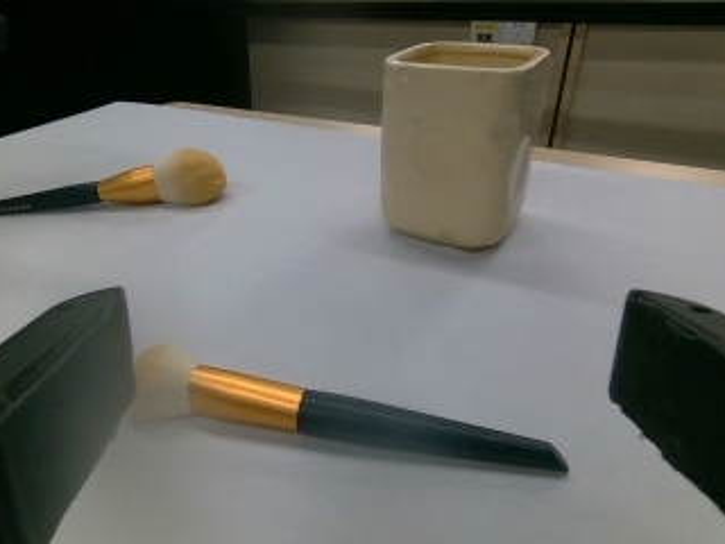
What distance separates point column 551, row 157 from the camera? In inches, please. 19.5 in
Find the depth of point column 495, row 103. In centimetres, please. 25.8 cm
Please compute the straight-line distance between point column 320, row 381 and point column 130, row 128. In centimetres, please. 47.6 cm
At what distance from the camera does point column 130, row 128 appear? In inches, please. 21.9 in
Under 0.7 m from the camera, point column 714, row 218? yep
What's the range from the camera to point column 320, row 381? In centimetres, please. 21.9 cm
